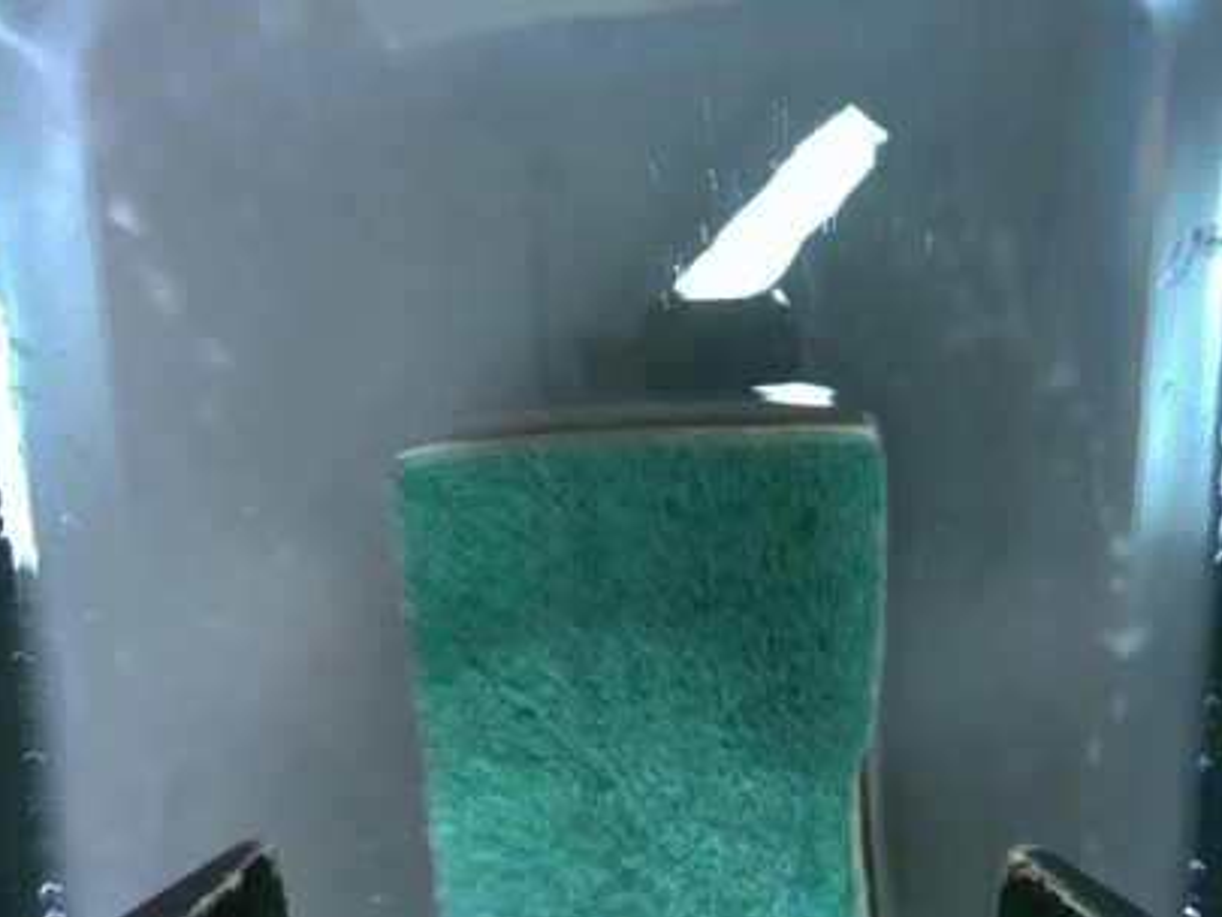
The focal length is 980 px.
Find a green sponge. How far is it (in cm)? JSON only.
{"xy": [641, 562], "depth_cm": 10.8}
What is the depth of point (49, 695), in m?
0.144
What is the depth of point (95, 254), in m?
0.134
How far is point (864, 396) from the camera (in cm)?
13.3
